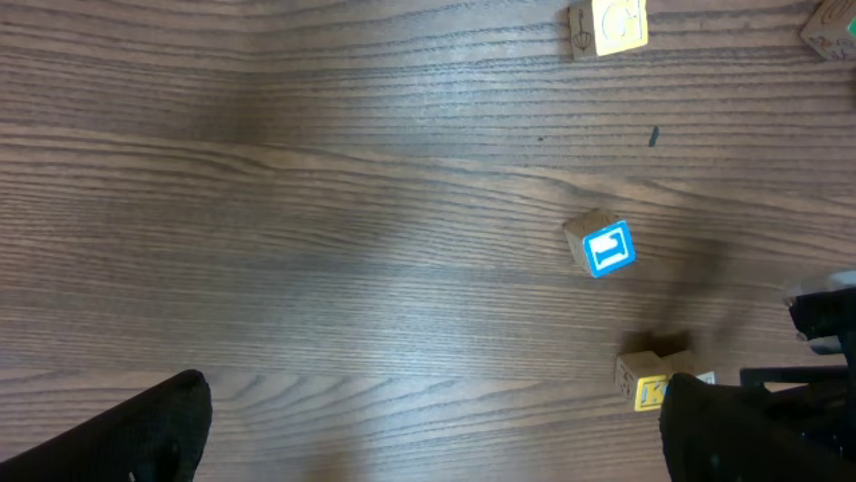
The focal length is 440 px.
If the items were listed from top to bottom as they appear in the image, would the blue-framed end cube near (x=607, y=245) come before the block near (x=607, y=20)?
No.
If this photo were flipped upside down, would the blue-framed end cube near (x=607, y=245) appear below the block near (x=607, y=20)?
No.
